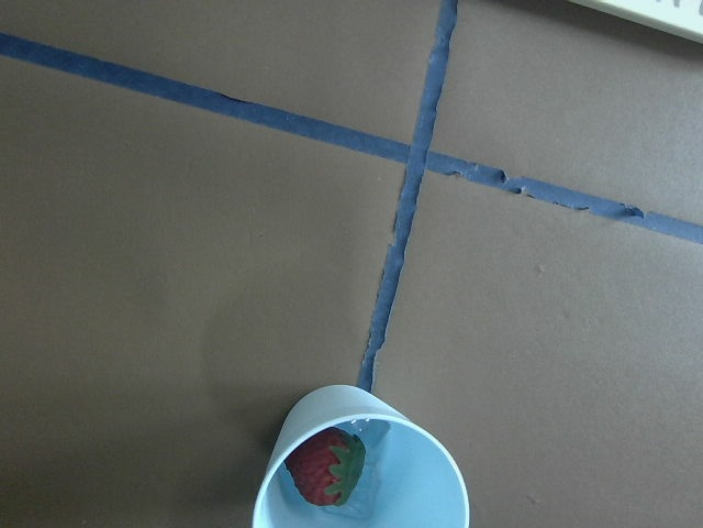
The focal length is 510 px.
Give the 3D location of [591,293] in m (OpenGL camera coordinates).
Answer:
(0.131, -0.014, -0.281)

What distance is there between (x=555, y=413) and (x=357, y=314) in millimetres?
123

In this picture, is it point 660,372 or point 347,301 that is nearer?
point 347,301

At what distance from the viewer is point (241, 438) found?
0.831 feet

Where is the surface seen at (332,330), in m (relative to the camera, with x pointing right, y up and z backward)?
(-0.010, -0.032, -0.259)

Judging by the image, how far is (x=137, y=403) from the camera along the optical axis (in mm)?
245

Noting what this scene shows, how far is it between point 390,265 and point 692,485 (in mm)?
221

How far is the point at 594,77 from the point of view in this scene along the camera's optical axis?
27.7 cm

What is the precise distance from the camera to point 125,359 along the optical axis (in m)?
0.244

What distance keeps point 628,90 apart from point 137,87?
257 mm

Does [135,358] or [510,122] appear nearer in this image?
[135,358]

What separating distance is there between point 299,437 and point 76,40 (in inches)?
8.10

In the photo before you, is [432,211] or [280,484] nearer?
[280,484]

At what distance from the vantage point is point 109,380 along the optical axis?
0.798ft

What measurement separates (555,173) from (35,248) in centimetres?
26.2

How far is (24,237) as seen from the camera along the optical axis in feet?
0.773

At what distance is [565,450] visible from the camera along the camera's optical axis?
28.1 cm

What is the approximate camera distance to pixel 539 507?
11.02 inches

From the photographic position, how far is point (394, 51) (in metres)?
0.259

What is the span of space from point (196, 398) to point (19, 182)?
0.426ft

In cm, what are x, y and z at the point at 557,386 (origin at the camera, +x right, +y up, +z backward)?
(11.2, -6.5, -27.9)
